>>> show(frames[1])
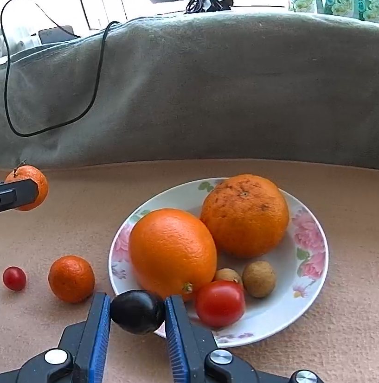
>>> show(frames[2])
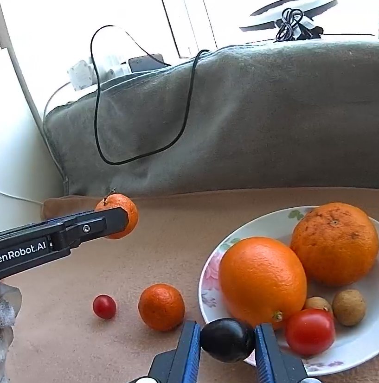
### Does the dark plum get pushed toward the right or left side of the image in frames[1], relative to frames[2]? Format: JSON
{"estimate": "left"}

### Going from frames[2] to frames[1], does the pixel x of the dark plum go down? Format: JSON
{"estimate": "yes"}

